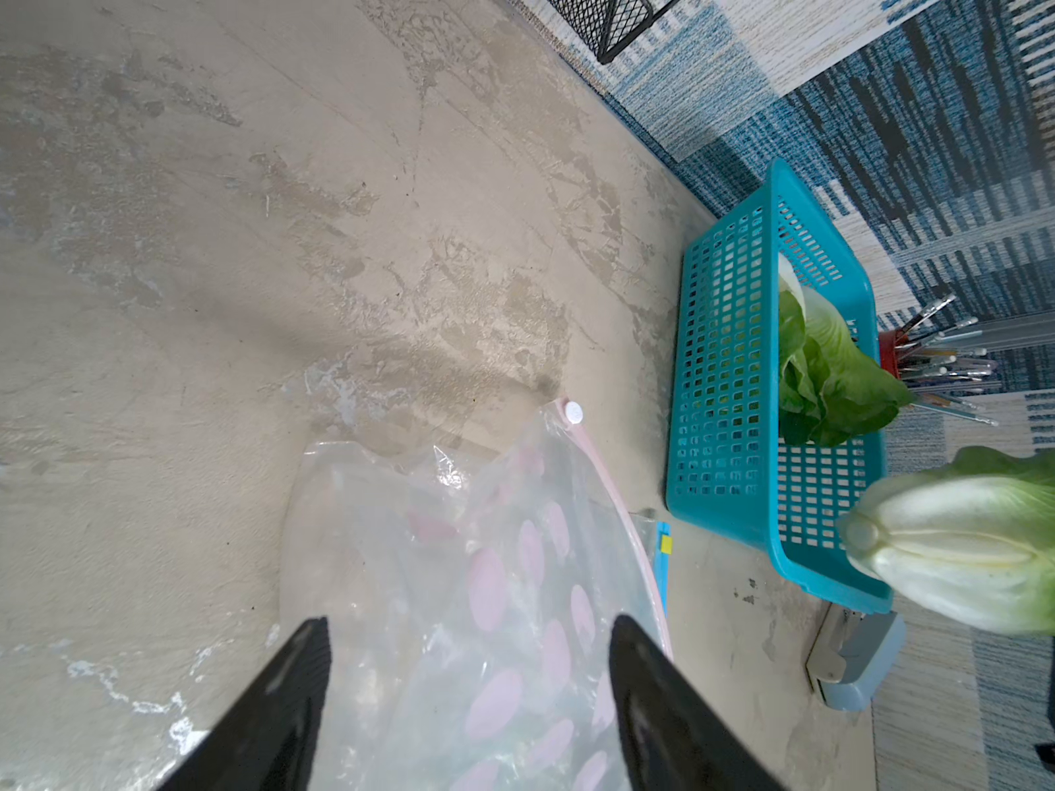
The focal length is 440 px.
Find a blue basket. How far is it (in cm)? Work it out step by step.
Position in the image: (726, 459)
Edges: (762, 187), (780, 573)
Apparent size = sqrt((780 - 762)^2 + (573 - 187)^2) = 386 px
Actual size: about 31.5 cm
Depth = focal length * actual size / apparent size = 440 * 31.5 / 386 = 35.9 cm
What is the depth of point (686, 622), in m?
0.403
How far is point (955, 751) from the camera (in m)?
0.574
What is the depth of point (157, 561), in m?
0.196
